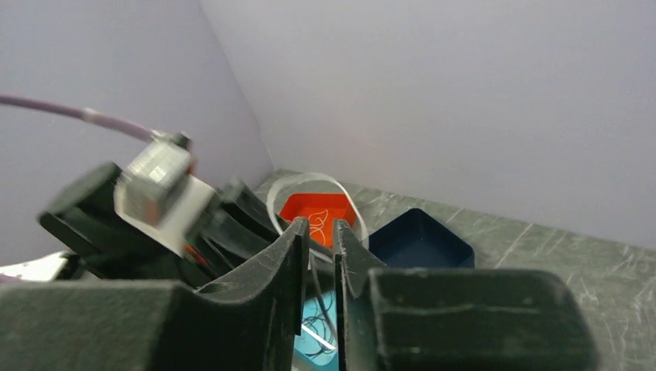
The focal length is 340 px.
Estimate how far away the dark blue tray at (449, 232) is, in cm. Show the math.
Physical size ≈ 19.0 cm
Edge pixels: (369, 238), (459, 238)
Size in pixels = 459 - 369 = 90 px
Depth = focal length * physical size / size in pixels = 340 * 19.0 / 90 = 71.8 cm
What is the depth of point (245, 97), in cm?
103.5
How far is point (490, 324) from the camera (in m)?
0.03
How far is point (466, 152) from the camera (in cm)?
71.2
